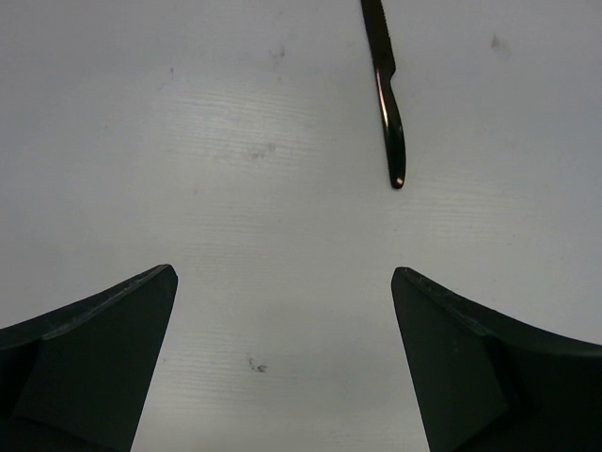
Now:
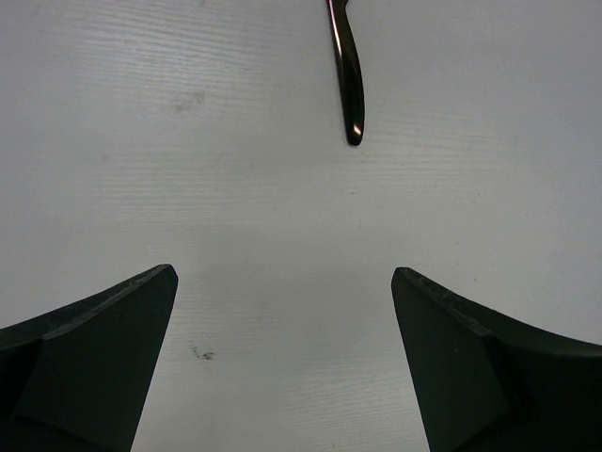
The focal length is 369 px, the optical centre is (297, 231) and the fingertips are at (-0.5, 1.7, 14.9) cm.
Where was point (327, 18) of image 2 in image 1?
[375, 89]
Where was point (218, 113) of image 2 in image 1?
[285, 160]
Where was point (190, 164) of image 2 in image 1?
[260, 199]
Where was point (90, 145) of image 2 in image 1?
[185, 182]
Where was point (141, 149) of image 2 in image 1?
[223, 186]
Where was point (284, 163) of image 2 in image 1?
[337, 202]
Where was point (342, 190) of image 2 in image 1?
[386, 227]
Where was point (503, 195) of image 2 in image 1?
[537, 238]
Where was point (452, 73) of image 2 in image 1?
[483, 132]
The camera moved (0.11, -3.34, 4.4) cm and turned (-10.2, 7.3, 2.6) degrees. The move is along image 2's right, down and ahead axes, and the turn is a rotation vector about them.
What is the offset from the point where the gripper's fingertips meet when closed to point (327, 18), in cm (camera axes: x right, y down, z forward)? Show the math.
Match in image 1: (375, 89)
Lens distortion: small
Without the rotation = (375, 89) rotated by (10.2, -7.3, -2.6) degrees = (323, 8)
Shift in y = 8 - 18 = -10 px
Pixels from centre = 8 - 231 = -223 px
Depth = (focal length * move down - pixels from centre * move ahead) / shift = (369 * (-3.34) - (-223) * 4.4) / (-10) = (-1232.46 - (-981.2)) / (-10) = -251.26 / (-10) = 25.1 cm
Right of the camera = (x - centre x) * depth / focal length = (327 - 297) * 25.1 / 369 = 2.0 cm
Down from the camera = (y - centre y) * depth / focal length = (18 - 231) * 25.1 / 369 = -14.5 cm
From the fingertips = (right, down, depth) - fingertips = (2.0, -14.5, 25.1) - (-0.5, 1.7, 14.9) = (2.5, -16.2, 10.2) cm
Would the fingertips close on that exact spot? no
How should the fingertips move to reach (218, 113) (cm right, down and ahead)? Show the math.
Match in image 1: (285, 160)
Lens distortion: small
Without the rotation = (285, 160) rotated by (10.2, -7.3, -2.6) degrees = (230, 89)
Shift in y = 89 - 113 = -24 px
Pixels from centre = 89 - 231 = -142 px
Depth = (focal length * move down - pixels from centre * move ahead) / shift = (369 * (-3.34) - (-142) * 4.4) / (-24) = (-1232.46 - (-624.8)) / (-24) = -607.66 / (-24) = 25.3 cm
Right of the camera = (x - centre x) * depth / focal length = (218 - 297) * 25.3 / 369 = -5.4 cm
Down from the camera = (y - centre y) * depth / focal length = (113 - 231) * 25.3 / 369 = -8.1 cm
From the fingertips = (right, down, depth) - fingertips = (-5.4, -8.1, 25.3) - (-0.5, 1.7, 14.9) = (-4.9, -9.8, 10.4) cm
Would the fingertips close on that exact spot? no
